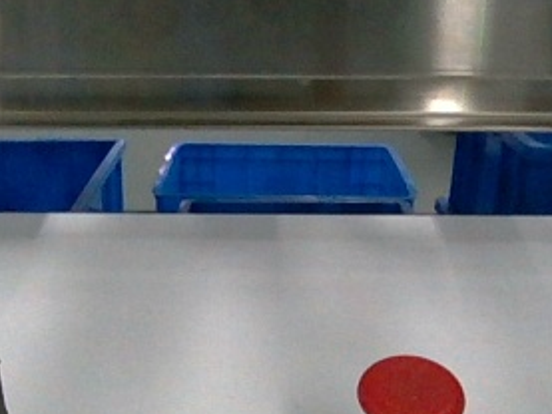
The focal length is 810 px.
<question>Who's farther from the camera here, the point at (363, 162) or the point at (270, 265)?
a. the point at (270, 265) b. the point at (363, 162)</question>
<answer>b. the point at (363, 162)</answer>
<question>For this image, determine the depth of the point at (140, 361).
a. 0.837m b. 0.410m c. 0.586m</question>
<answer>b. 0.410m</answer>
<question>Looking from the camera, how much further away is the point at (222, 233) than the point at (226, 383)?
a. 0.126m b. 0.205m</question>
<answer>a. 0.126m</answer>
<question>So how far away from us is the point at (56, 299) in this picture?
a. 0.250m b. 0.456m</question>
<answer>b. 0.456m</answer>
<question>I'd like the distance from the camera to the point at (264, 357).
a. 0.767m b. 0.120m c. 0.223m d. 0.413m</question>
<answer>d. 0.413m</answer>
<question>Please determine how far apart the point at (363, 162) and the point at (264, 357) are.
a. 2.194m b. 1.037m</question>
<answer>b. 1.037m</answer>
